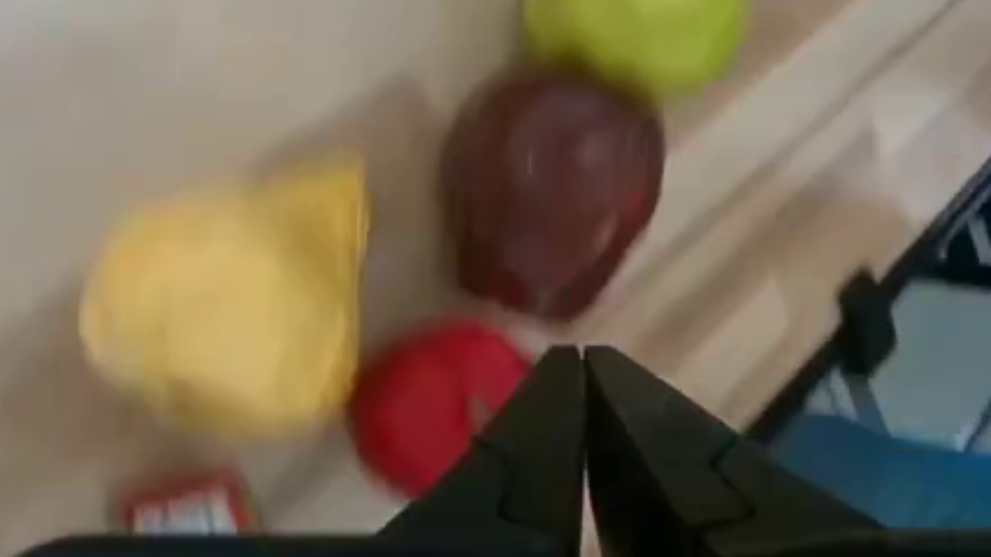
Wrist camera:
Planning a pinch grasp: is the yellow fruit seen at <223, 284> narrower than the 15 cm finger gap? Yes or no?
Yes.

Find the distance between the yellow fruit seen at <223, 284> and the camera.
Approximately 17.6 cm.

